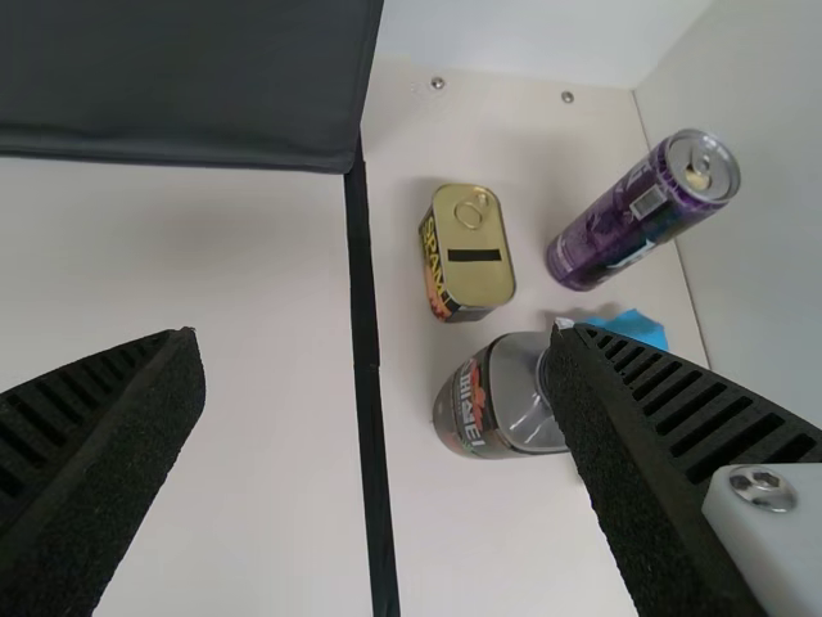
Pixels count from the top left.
the yellow tin width (real) - 6.4 centimetres
the yellow tin len - 10.6 centimetres
distance from camera to the yellow tin - 37.2 centimetres
